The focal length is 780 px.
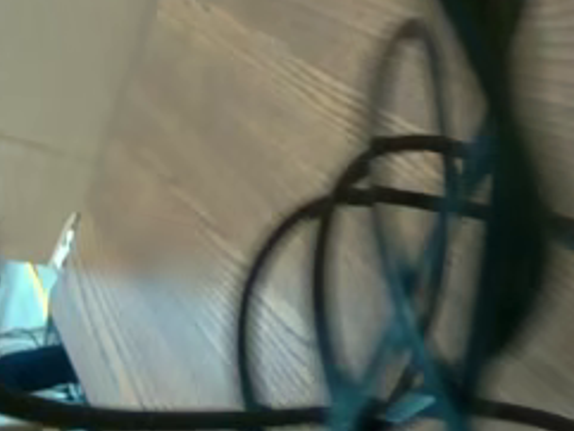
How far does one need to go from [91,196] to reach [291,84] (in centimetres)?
37.1

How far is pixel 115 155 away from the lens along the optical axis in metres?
0.858

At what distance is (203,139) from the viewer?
71.3cm

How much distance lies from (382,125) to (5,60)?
18.41 inches

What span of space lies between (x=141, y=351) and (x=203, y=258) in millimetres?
127

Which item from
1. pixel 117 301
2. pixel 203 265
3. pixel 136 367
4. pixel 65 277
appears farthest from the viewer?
pixel 65 277

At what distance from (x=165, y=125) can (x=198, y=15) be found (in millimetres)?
114

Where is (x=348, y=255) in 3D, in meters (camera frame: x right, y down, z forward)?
(0.041, 0.027, 0.528)

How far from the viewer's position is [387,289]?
49.4 cm

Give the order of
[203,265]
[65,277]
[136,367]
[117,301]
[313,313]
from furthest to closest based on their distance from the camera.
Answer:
[65,277] → [117,301] → [136,367] → [203,265] → [313,313]

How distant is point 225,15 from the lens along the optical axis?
0.721 metres

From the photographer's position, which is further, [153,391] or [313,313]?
[153,391]

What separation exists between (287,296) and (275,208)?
0.237 ft

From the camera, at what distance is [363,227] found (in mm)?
522

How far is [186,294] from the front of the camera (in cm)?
68.9

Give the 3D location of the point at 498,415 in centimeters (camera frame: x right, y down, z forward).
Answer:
(11.1, 10.5, 41.5)

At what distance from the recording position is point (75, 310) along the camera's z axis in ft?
2.874

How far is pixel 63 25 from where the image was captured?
0.818 m

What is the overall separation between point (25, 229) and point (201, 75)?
30.9 centimetres

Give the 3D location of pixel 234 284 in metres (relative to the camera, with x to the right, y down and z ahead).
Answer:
(-0.043, 0.055, 0.630)

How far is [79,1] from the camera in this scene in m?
0.818

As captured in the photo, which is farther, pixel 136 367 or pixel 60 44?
pixel 60 44

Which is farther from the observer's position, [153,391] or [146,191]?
[146,191]
